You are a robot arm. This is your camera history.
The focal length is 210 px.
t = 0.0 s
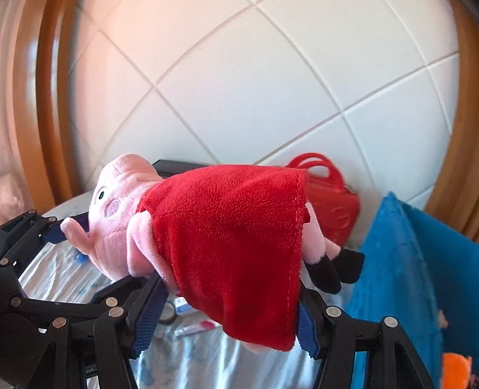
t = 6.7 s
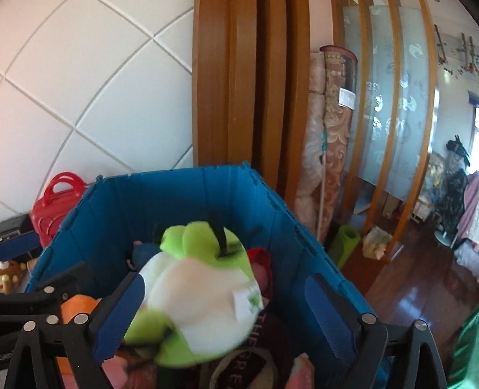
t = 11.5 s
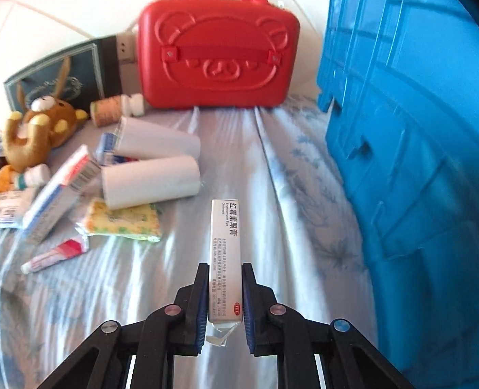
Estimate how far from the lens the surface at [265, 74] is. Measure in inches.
Roughly 13.7 in.
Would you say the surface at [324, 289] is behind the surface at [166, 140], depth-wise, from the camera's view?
No.
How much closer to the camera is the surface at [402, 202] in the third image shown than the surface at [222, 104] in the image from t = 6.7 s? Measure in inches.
23.0 in.
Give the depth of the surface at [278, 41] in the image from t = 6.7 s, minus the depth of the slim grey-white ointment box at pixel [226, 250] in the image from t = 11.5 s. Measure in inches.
20.9 in.
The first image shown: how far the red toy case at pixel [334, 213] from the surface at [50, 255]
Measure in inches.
Roughly 33.6 in.
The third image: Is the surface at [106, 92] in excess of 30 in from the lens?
No.
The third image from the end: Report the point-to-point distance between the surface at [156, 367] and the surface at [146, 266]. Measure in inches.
Roughly 13.5 in.
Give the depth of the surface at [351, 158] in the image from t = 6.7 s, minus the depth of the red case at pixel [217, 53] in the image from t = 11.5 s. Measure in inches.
32.8 in.
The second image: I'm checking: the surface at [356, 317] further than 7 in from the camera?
No.
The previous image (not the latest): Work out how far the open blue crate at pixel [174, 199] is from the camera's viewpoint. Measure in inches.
Roughly 21.6 in.
